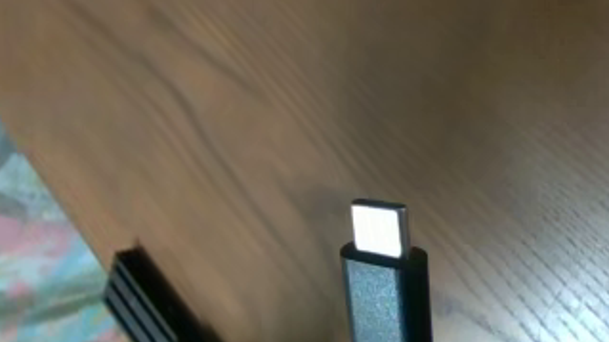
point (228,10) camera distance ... 43.3 cm.
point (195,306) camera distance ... 50.3 cm.
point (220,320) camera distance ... 48.0 cm.
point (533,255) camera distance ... 29.2 cm.
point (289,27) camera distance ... 39.4 cm.
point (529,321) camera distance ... 29.7 cm.
